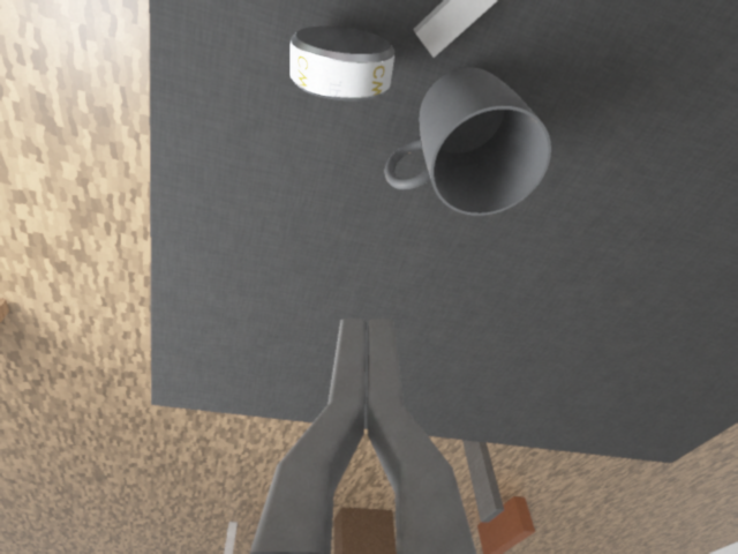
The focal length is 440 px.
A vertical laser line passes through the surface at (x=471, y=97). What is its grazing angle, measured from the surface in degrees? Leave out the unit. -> 1
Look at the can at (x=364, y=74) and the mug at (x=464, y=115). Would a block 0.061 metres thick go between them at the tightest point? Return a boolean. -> False
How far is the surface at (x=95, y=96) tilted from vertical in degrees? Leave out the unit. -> 90
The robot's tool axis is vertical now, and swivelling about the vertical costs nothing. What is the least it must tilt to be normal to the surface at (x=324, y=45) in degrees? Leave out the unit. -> 89
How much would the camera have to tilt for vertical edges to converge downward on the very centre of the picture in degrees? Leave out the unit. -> 42
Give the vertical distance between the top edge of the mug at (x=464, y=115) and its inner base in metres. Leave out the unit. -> 0.106
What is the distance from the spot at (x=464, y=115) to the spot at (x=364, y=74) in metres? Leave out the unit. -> 0.083
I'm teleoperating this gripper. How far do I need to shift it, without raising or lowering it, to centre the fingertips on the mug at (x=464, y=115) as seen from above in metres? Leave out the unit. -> 0.135
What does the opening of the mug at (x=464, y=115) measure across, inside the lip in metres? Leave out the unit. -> 0.095
